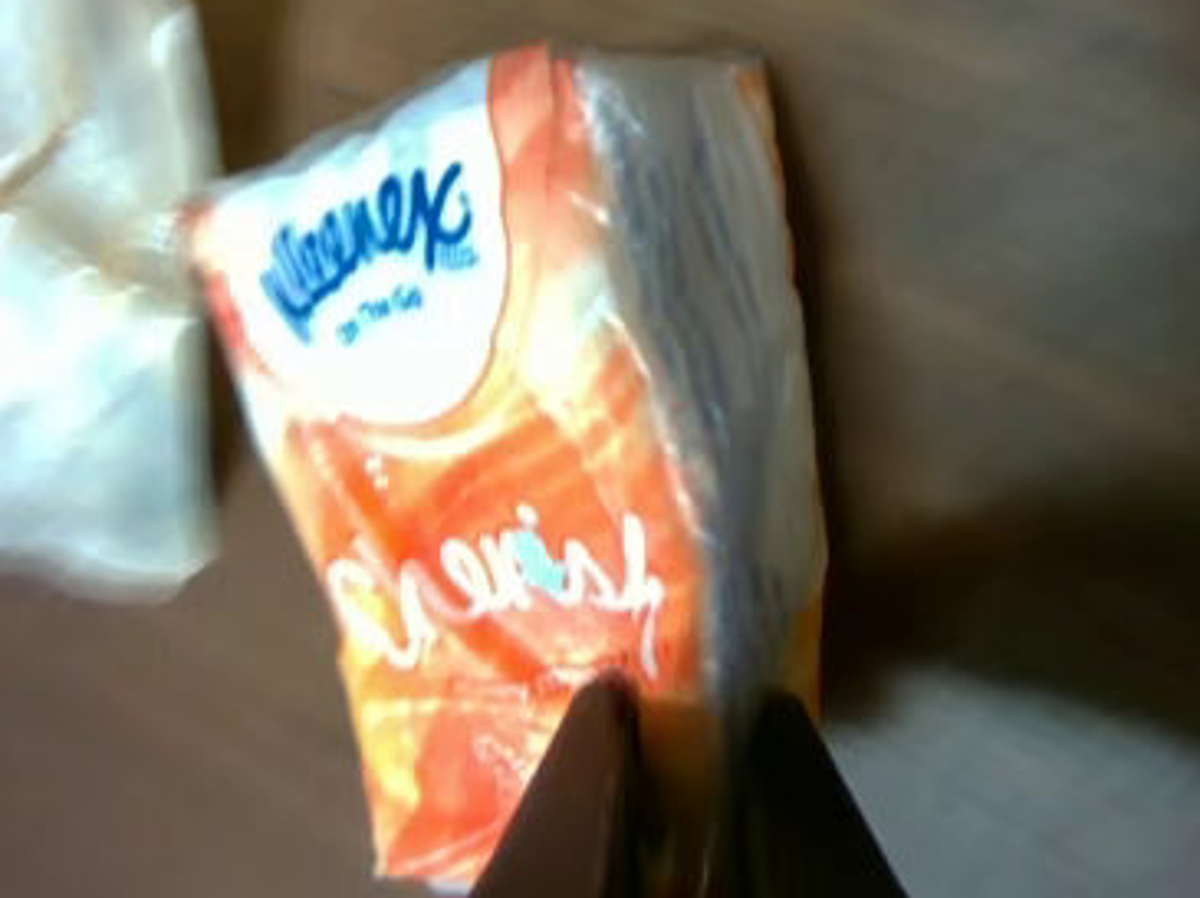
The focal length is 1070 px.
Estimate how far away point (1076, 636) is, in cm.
9.3
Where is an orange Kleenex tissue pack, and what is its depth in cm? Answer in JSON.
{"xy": [501, 284], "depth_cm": 8.5}
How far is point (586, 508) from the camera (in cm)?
8.7
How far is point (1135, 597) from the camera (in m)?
0.090
